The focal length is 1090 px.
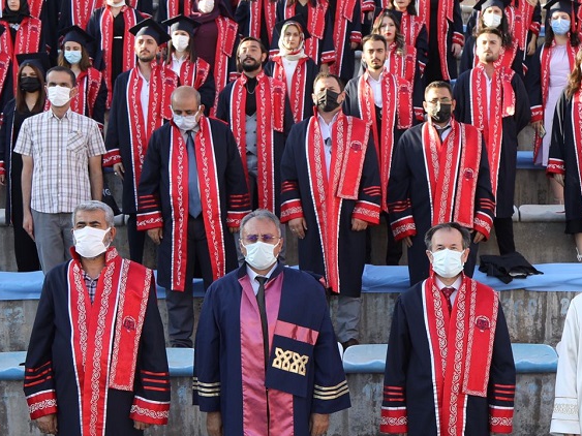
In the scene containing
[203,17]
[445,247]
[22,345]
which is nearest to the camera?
[445,247]

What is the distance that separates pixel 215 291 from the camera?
4922 mm

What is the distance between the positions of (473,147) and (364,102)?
3.51 ft

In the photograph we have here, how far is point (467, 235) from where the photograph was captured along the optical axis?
552 cm

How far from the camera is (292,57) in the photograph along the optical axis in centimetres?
743

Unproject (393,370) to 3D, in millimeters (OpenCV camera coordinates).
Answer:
(467, 695, 4932)

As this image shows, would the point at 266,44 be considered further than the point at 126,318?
Yes

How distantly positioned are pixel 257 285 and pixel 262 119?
257 cm

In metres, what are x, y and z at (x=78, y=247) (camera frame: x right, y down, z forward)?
(-0.95, 0.13, 4.95)

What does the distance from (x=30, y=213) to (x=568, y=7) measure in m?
4.21

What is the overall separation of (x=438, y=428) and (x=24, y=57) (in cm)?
429

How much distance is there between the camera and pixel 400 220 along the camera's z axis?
6472 millimetres

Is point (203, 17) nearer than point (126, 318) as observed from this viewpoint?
No

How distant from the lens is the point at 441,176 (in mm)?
6338

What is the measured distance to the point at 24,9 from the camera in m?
9.30

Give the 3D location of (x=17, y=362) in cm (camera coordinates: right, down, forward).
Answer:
(-147, 78, 593)

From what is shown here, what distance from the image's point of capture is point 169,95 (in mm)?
7483

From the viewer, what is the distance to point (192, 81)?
778 cm

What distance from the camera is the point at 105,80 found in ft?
28.8

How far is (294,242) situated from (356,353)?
1672mm

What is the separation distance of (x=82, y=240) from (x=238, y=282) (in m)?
0.72

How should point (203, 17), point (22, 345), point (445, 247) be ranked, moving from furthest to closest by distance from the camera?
point (203, 17)
point (22, 345)
point (445, 247)

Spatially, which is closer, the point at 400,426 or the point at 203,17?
the point at 400,426
